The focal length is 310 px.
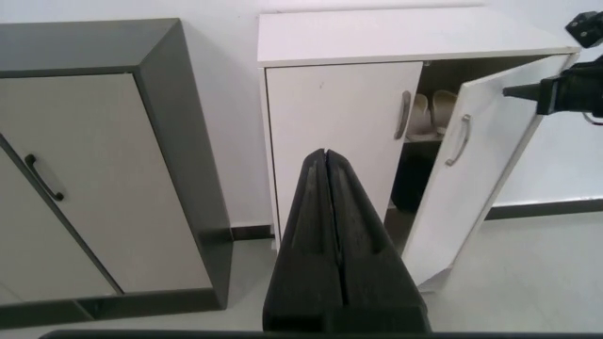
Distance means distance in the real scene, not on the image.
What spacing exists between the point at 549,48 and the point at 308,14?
481mm

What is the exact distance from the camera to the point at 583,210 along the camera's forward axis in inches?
52.27

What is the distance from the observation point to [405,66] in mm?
536

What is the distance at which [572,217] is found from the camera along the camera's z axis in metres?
1.287

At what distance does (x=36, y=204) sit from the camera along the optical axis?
25.38 inches

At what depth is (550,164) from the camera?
116.0cm

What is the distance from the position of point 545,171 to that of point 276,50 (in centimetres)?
120.2

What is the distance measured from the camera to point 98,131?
0.549 meters

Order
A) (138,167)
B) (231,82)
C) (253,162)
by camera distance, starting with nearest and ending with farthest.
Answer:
(138,167) → (231,82) → (253,162)

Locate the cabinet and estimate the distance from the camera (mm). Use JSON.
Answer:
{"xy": [396, 38], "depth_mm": 583}

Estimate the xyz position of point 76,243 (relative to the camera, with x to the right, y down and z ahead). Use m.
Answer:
(-0.543, 0.168, 0.733)

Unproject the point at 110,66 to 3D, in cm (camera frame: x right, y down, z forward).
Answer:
(-30.8, -17.3, 49.0)

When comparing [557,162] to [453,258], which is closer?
[453,258]

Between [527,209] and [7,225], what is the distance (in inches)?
68.43

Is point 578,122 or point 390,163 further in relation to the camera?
point 578,122

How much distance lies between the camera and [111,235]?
0.727 m

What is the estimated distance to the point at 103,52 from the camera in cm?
53.7

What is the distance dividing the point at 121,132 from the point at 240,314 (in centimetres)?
71.7
